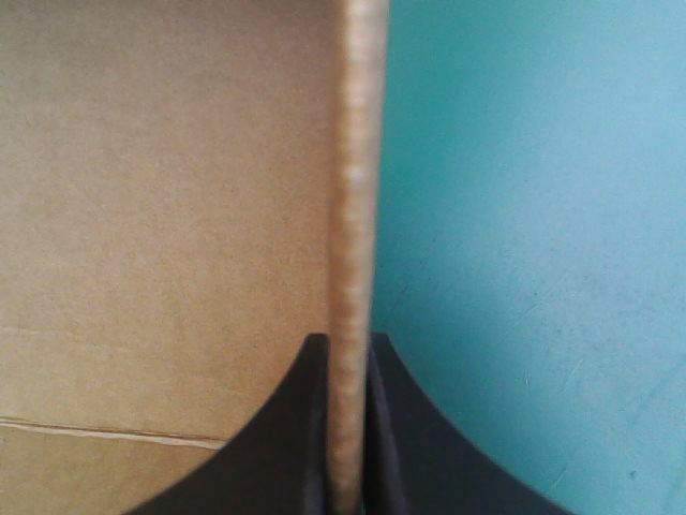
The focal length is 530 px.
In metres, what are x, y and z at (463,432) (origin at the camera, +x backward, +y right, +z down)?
(-0.349, 0.080, 0.131)

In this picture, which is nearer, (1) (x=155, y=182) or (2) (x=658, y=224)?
(1) (x=155, y=182)

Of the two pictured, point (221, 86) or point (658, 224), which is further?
point (658, 224)

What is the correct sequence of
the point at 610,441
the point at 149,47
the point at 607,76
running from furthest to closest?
the point at 607,76 > the point at 610,441 > the point at 149,47

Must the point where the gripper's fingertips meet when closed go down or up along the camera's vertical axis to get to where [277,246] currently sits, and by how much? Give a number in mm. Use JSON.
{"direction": "up", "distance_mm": 28}

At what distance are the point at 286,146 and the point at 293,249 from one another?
0.032m

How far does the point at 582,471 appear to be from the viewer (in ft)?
1.051

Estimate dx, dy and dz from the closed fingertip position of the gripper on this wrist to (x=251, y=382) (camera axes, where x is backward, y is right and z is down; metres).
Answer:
(-0.054, -0.031, 0.018)

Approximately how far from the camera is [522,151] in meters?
0.393

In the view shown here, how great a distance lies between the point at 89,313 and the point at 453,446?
139 millimetres

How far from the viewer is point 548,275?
361mm

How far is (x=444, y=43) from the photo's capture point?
448 millimetres

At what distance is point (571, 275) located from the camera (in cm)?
35.6

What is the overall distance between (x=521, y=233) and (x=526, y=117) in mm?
92

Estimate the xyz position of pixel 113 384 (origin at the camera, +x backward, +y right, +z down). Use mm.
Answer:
(-179, -77, 51)

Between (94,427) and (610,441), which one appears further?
(610,441)

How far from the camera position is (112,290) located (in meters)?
0.172

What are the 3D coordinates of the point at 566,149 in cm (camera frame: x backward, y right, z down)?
(-38.3, 16.1, -6.0)

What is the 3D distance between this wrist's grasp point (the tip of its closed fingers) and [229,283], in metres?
0.061

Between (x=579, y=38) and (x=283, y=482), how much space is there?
42.9 centimetres

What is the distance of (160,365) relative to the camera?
0.176m

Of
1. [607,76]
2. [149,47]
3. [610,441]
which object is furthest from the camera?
[607,76]

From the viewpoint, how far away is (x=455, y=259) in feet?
1.267

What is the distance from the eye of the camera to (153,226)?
0.166 meters

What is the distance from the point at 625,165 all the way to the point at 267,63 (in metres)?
0.303

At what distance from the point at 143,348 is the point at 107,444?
0.124ft

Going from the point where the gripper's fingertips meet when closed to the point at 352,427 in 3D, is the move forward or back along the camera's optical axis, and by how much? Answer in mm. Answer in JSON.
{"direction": "back", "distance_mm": 27}
